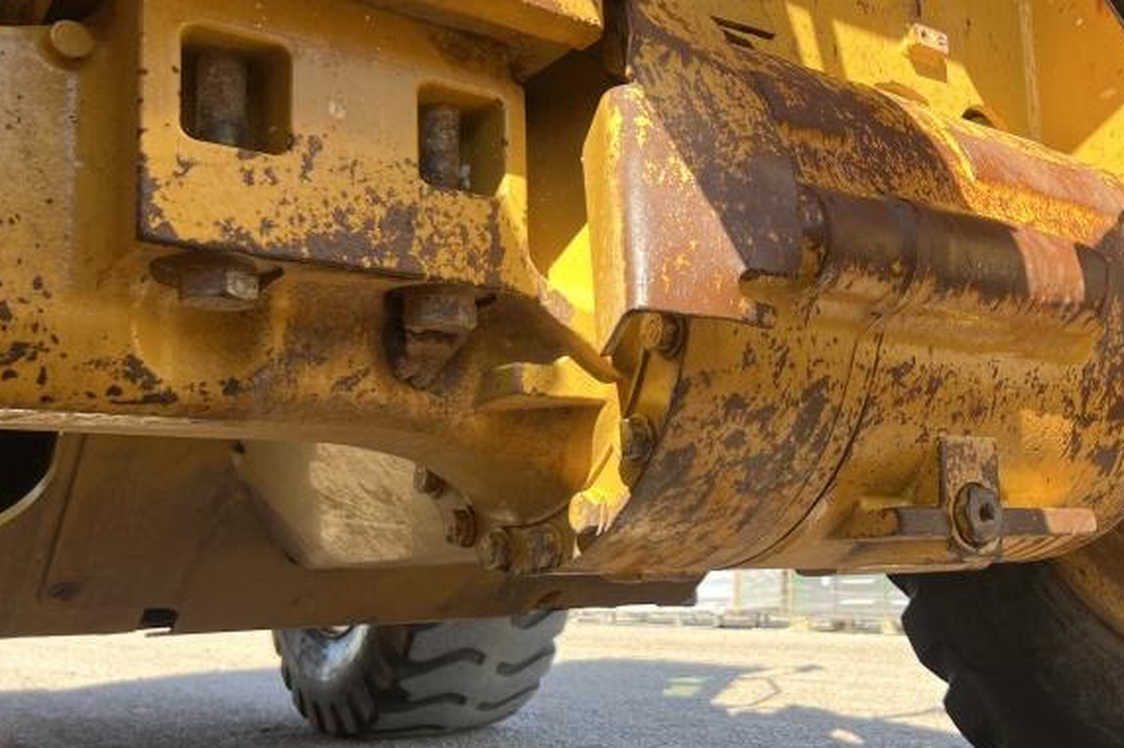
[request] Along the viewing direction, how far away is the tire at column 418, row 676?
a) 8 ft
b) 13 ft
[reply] b) 13 ft
